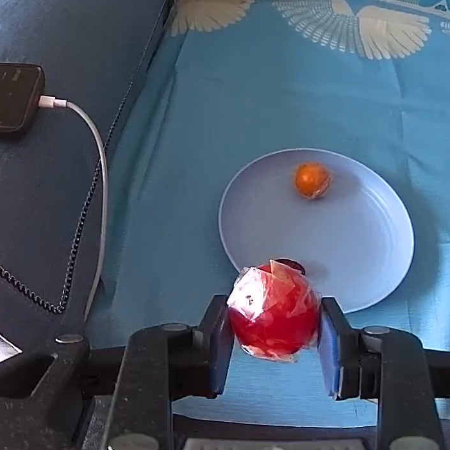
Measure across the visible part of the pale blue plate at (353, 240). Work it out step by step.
Real size ≈ 20.3 cm
Edges: (226, 186), (411, 260)
Size in pixels = √((411 - 226)² + (260 - 186)²) = 199 px
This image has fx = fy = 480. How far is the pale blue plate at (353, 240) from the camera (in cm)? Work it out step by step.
Distance from the camera = focal length · real size / size in pixels = 480 · 20.3 / 199 = 49.0 cm
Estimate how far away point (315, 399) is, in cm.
39.6
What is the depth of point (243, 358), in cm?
40.9
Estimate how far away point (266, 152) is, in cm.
55.6
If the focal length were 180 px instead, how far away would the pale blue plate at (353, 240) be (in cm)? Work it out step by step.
Distance from the camera = focal length · real size / size in pixels = 180 · 20.3 / 199 = 18.4 cm
